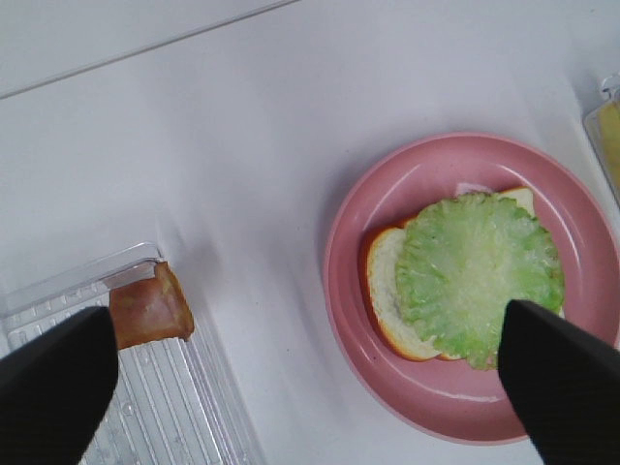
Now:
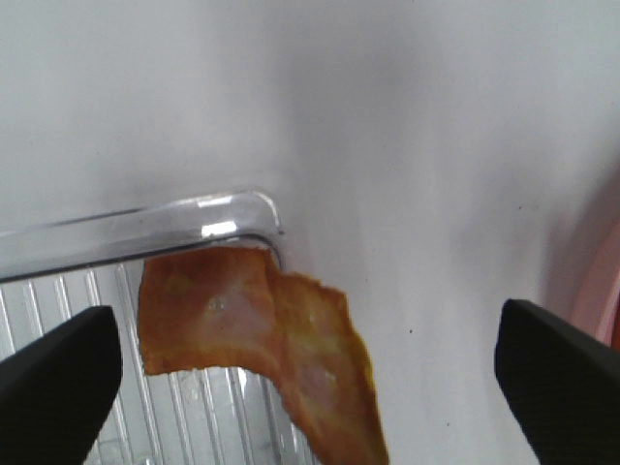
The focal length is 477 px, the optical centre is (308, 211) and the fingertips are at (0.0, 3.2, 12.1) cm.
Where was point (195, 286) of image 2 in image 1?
[136, 301]
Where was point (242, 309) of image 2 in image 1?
[162, 308]
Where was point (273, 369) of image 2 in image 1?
[182, 332]
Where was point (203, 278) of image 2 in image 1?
[139, 296]
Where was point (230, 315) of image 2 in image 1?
[157, 312]
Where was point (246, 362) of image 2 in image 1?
[168, 334]
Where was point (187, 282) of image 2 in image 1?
[131, 300]
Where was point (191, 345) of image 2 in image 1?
[139, 331]
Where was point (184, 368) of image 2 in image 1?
[137, 343]
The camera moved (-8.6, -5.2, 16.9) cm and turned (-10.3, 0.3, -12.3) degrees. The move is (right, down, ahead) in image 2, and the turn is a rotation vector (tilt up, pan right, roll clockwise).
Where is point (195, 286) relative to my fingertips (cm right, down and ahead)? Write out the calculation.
Match in image 1: (136, 301)
Lens distortion: small
Corrected for the turn = (136, 301) rotated by (10.3, -0.3, 12.3) degrees = (129, 177)
Parallax in y = 177 - 286 = -109 px
Pixels from centre = 177 - 211 = -34 px
Depth = (focal length · move down - pixels from centre · move ahead) / parallax = (477 · (-5.2) - (-34) · 16.9) / (-109) = (-2480.4 - (-574.6)) / (-109) = -1905.8 / (-109) = 17.5 cm
Right of the camera = (x - centre x) · depth / focal length = (195 - 308) · 17.5 / 477 = -4.1 cm
Down from the camera = (y - centre y) · depth / focal length = (286 - 211) · 17.5 / 477 = 2.8 cm
From the fingertips = (right, down, depth) - fingertips = (-4.1, 2.8, 17.5) - (0.0, 3.2, 12.1) = (-4.1, -0.4, 5.4) cm
Would closing now pinch that exact spot? no
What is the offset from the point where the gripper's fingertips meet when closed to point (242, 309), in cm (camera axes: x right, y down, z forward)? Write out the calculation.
Match in image 1: (162, 308)
Lens distortion: small
Corrected for the turn = (162, 308) rotated by (10.3, -0.3, 12.3) degrees = (153, 189)
Parallax in y = 189 - 309 = -120 px
Pixels from centre = 189 - 211 = -22 px
Depth = (focal length · move down - pixels from centre · move ahead) / parallax = (477 · (-5.2) - (-22) · 16.9) / (-120) = (-2480.4 - (-371.8)) / (-120) = -2108.6 / (-120) = 17.6 cm
Right of the camera = (x - centre x) · depth / focal length = (242 - 308) · 17.6 / 477 = -2.4 cm
Down from the camera = (y - centre y) · depth / focal length = (309 - 211) · 17.6 / 477 = 3.6 cm
From the fingertips = (right, down, depth) - fingertips = (-2.4, 3.6, 17.6) - (0.0, 3.2, 12.1) = (-2.4, 0.4, 5.5) cm
Would closing now pinch that exact spot? no
